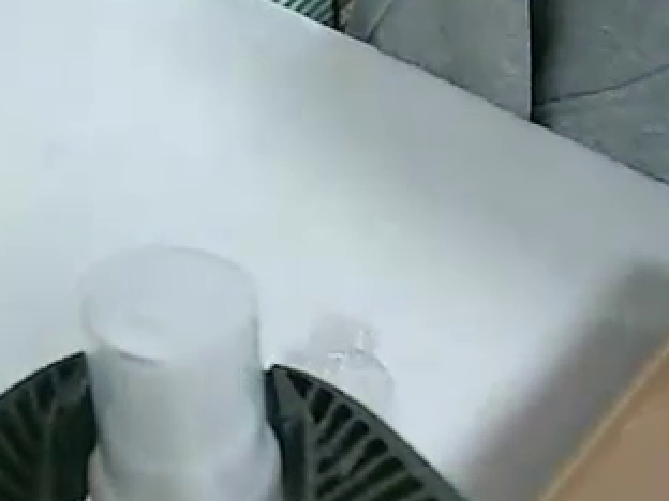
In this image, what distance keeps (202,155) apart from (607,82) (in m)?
0.201

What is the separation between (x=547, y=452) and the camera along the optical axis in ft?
1.304

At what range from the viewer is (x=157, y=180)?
0.469 metres

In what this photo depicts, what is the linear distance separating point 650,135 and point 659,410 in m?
0.145

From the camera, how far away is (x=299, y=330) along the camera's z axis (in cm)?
42.4

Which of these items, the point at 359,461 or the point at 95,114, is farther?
the point at 95,114

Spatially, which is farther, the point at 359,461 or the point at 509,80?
the point at 509,80

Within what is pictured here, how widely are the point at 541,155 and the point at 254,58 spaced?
158 millimetres

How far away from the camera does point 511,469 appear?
39.2 centimetres

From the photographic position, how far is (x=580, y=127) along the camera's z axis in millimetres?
504

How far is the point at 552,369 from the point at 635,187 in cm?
11.0

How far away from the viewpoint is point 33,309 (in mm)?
423

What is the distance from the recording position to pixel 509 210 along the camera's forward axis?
0.467m

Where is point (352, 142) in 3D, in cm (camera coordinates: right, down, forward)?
(0.9, -5.4, 48.8)

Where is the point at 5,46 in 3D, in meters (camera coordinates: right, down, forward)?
(-0.183, -0.114, 0.521)

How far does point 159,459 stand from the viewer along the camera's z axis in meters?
0.115

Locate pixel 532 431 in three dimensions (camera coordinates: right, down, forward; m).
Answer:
(0.079, 0.073, 0.403)

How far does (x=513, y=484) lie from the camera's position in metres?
0.387

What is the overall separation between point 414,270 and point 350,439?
0.336m

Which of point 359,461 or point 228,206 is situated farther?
point 228,206

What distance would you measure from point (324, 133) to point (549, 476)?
199 millimetres
